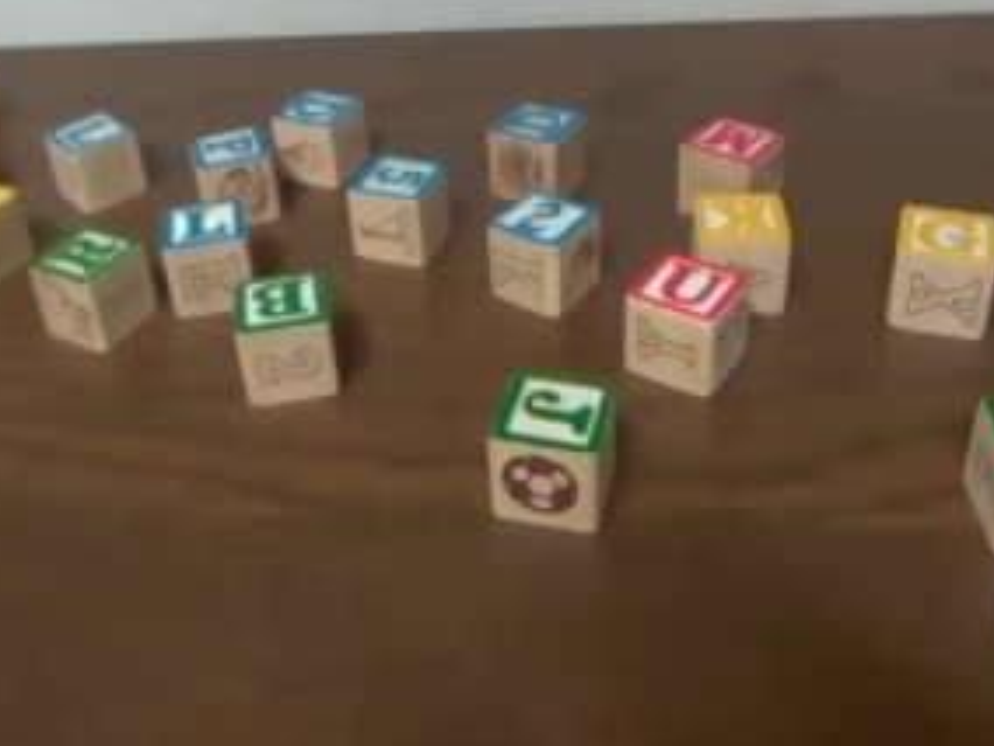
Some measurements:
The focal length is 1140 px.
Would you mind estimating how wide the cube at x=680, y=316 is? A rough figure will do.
about 37 millimetres
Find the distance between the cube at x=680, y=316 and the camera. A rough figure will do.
about 349 millimetres
